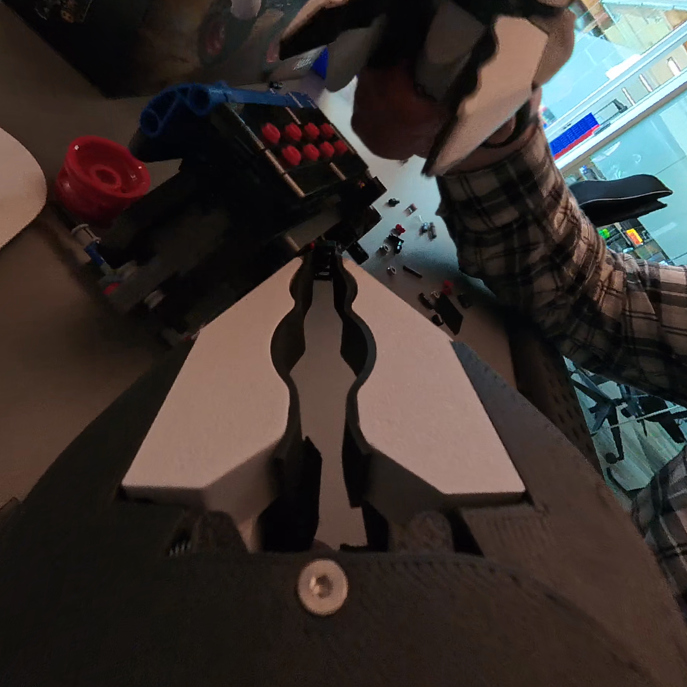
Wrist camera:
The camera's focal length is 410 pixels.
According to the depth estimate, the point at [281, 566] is five centimetres from the camera.
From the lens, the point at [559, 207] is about thirty-three centimetres away.
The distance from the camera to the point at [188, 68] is twenty-two centimetres.
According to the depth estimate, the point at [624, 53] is four hundred eleven centimetres from the camera.
